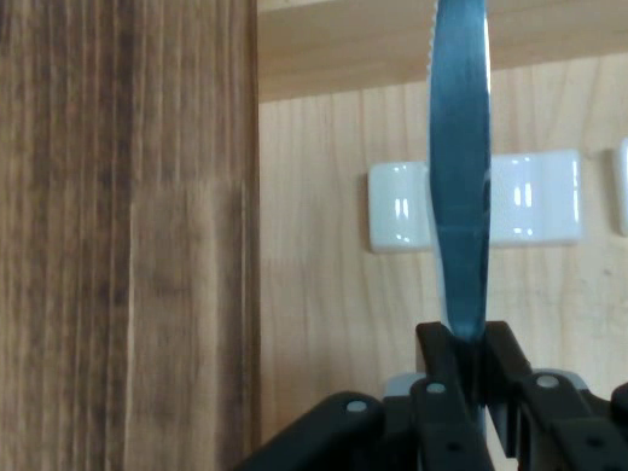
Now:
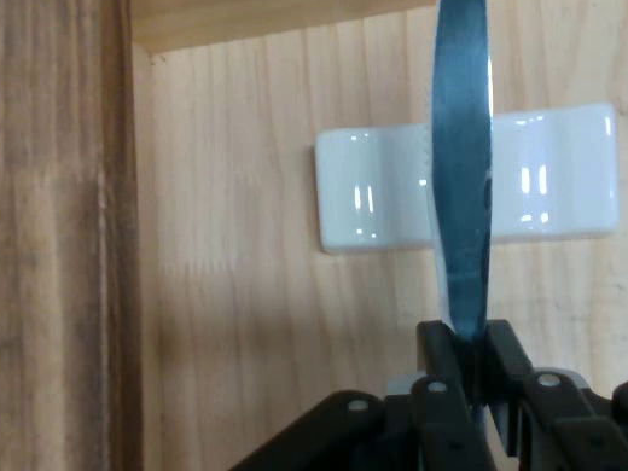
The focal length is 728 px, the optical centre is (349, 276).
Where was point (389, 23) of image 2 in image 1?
[423, 88]
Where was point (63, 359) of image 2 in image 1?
[217, 298]
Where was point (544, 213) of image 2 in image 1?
[529, 228]
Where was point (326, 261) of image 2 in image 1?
[372, 258]
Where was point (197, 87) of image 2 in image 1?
[280, 129]
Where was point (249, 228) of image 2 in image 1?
[315, 233]
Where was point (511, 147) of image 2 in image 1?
[508, 179]
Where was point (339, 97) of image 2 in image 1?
[385, 140]
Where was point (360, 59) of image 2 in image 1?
[401, 113]
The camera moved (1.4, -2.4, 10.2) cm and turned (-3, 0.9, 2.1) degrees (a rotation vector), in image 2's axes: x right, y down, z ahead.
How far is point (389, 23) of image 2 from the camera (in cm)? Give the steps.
Same point in image 1: (423, 88)
Lens distortion: small
Without the rotation = (423, 88) rotated by (3, -0.9, -2.1) degrees = (405, 45)
Shift in y = 45 − 23 = 22 px
Pixels from centre = 45 − 276 = -231 px
Depth = (focal length × move down − pixels from centre × move ahead) / shift = (728 × (-2.4) − (-231) × 10.2) / 22 = (-1747.2 − (-2356.2)) / 22 = 609 / 22 = 27.7 cm
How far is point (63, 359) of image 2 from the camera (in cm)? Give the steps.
Same point in image 1: (217, 298)
Lens distortion: small
Without the rotation = (217, 298) rotated by (3, -0.9, -2.1) degrees = (205, 265)
Shift in x = 205 − 63 = 142 px
Pixels from centre = 205 − 349 = -144 px
Depth = (focal length × move right − pixels from centre × move ahead) / shift = (728 × 1.4 − (-144) × 10.2) / 142 = (1019.2 − (-1468.8)) / 142 = 2488 / 142 = 17.5 cm
